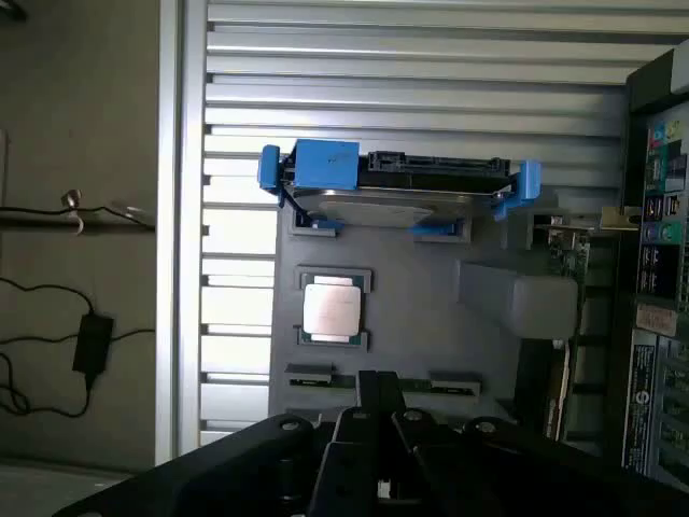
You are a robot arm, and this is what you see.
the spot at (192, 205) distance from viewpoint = 34.0 centimeters
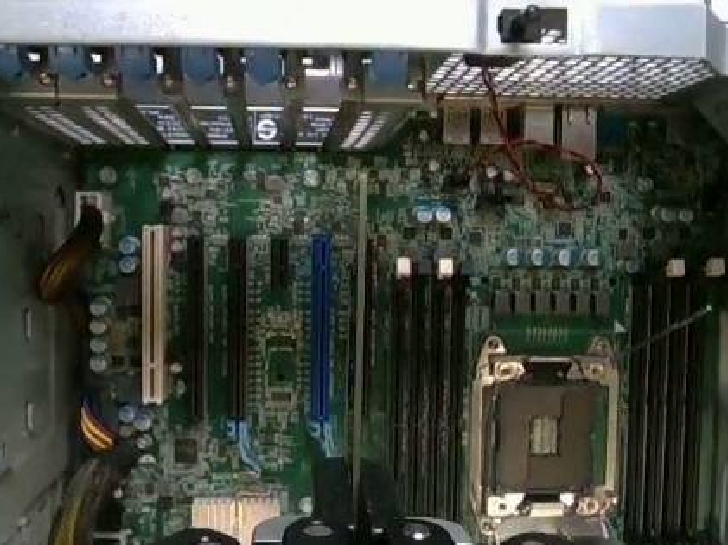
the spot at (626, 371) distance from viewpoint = 36.6 centimeters
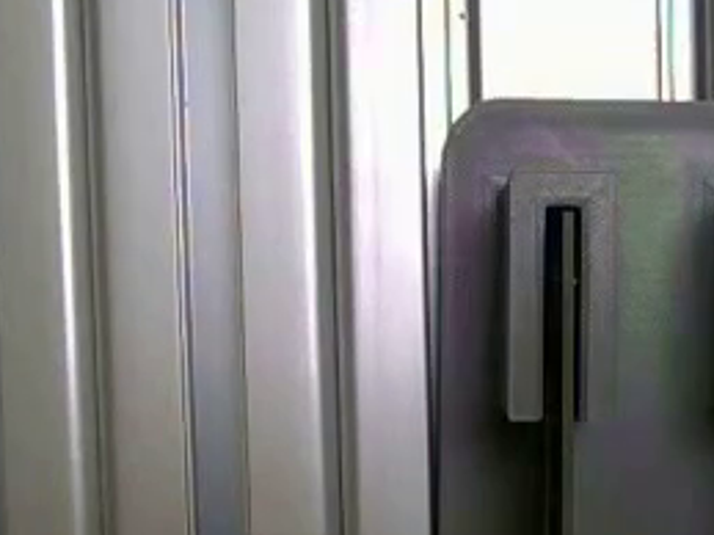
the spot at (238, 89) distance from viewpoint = 18.6 centimeters
